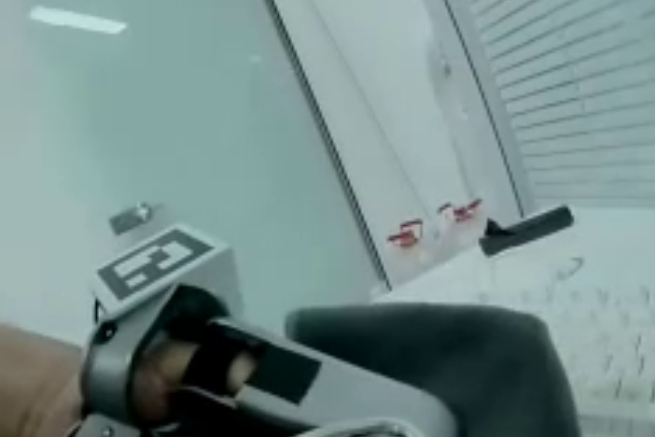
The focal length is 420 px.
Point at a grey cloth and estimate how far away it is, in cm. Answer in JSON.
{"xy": [494, 368], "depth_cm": 13.7}
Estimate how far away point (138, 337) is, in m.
0.153
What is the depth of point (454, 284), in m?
0.474
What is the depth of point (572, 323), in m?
0.253
